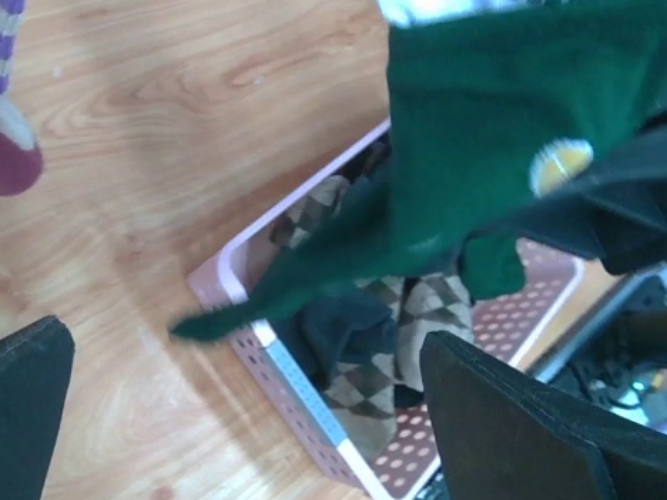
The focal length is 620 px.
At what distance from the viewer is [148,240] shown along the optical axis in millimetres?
430

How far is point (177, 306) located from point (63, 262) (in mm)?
86

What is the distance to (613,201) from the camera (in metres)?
0.20

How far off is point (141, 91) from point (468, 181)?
13.66 inches

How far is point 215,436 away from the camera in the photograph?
0.43 metres

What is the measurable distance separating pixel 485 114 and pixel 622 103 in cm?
3.3

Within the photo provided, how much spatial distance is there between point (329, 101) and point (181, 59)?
140 millimetres

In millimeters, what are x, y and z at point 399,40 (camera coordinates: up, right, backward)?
(52, 16, -157)

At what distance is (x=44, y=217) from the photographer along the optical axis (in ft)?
1.28

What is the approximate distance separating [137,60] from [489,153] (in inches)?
14.27

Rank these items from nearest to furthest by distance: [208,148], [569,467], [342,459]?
1. [569,467]
2. [342,459]
3. [208,148]

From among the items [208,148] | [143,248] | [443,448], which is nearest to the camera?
[443,448]

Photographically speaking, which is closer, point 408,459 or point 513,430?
point 513,430

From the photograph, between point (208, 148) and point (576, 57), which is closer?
point (576, 57)

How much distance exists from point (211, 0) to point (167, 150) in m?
0.14

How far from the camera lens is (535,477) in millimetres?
94

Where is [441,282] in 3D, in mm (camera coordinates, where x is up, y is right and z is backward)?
(-24, 76, -465)

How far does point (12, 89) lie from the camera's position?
39.3 centimetres

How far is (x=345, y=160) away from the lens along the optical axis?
17.22 inches

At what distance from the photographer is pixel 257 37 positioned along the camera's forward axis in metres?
0.52

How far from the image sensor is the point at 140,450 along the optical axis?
397 millimetres

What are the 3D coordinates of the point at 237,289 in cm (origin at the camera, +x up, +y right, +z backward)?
(-2.4, -5.9, -36.9)
